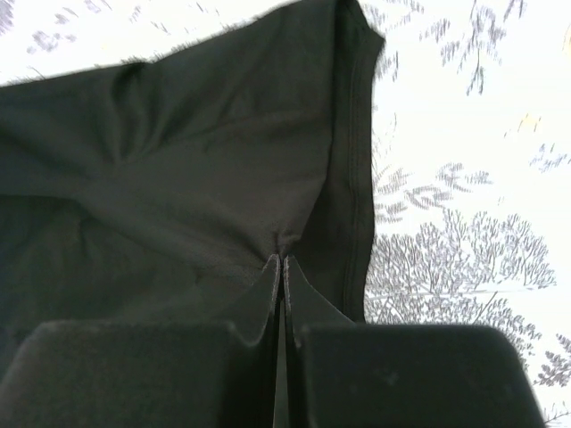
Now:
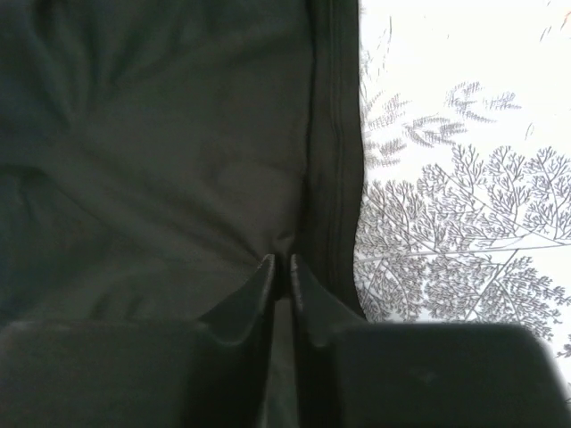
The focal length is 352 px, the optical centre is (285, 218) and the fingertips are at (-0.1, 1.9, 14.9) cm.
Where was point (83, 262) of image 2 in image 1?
[127, 293]
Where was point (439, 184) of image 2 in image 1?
[433, 238]
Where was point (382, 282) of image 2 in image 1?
[388, 317]
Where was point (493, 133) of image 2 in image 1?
[473, 201]
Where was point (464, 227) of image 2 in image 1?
[453, 273]
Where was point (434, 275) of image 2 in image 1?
[430, 312]
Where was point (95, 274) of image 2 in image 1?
[137, 303]
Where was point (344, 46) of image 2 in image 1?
[360, 129]
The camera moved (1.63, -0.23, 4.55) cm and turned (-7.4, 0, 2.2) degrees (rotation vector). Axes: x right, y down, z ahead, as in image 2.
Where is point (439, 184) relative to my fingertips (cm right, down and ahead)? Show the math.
In image 1: (433, 238)
Lens distortion: small
Corrected for the turn = (433, 238) rotated by (7.4, 0, -2.2) degrees = (433, 187)
Shift in x = 433 - 439 = -6 px, too small to triangulate
Estimated depth ≈ 16.6 cm
Right of the camera = (x - centre x) * depth / focal length = (439 - 285) * 16.6 / 352 = 7.3 cm
Down from the camera = (y - centre y) * depth / focal length = (184 - 218) * 16.6 / 352 = -1.6 cm
Offset = (right, down, depth) - fingertips = (7.3, -1.6, 16.6) - (-0.1, 1.9, 14.9) = (7.4, -3.5, 1.7) cm
Between the fingers? no
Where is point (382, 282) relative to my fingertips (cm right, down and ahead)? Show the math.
In image 1: (388, 317)
Lens distortion: small
Corrected for the turn = (388, 317) rotated by (7.4, 0, -2.2) degrees = (388, 266)
Shift in y = 266 - 282 = -16 px
Pixels from centre = 266 - 218 = 48 px
Depth = (focal length * move down - pixels from centre * move ahead) / shift = (352 * (-0.23) - 48 * 4.55) / (-16) = (-80.96 - 218.4) / (-16) = -299.36 / (-16) = 18.7 cm
Right of the camera = (x - centre x) * depth / focal length = (382 - 285) * 18.7 / 352 = 5.2 cm
Down from the camera = (y - centre y) * depth / focal length = (282 - 218) * 18.7 / 352 = 3.4 cm
Offset = (right, down, depth) - fingertips = (5.2, 3.4, 18.7) - (-0.1, 1.9, 14.9) = (5.3, 1.5, 3.8) cm
Between the fingers? no
